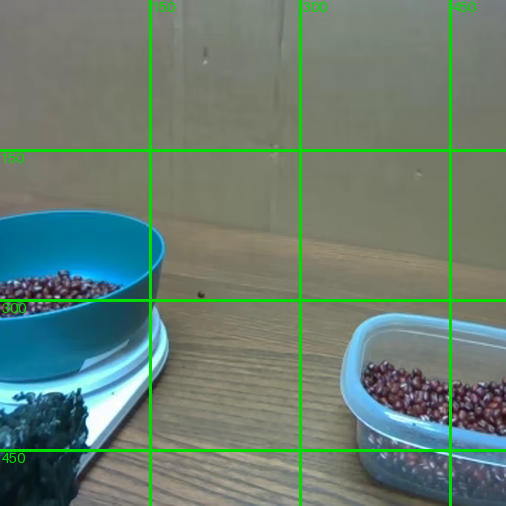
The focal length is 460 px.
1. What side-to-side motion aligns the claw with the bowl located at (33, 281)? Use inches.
left: 9.2 inches
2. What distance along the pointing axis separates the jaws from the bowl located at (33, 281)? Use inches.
10.1 inches
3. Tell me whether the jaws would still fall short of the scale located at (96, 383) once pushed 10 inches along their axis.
no
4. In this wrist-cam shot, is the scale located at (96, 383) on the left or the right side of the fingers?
left
